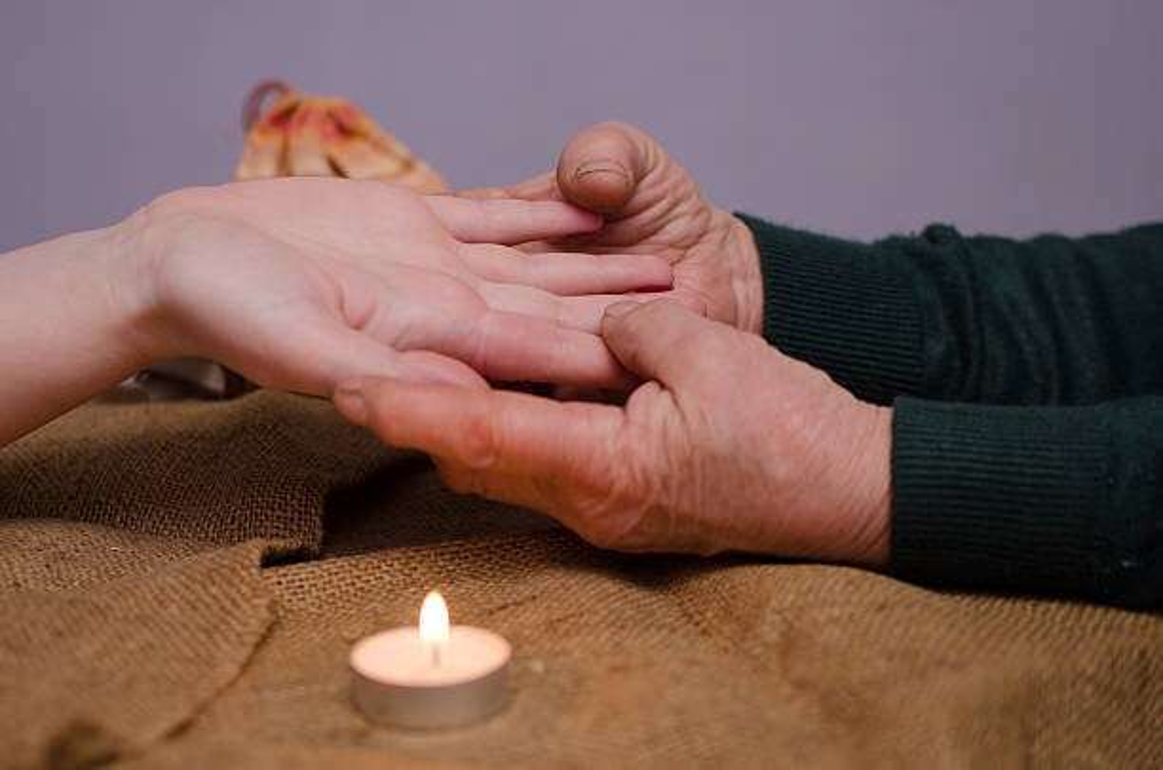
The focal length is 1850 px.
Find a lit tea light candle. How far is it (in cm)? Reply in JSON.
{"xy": [430, 672], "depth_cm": 45.4}
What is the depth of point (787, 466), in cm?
52.2
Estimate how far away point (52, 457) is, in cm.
61.3
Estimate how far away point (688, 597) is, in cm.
52.4
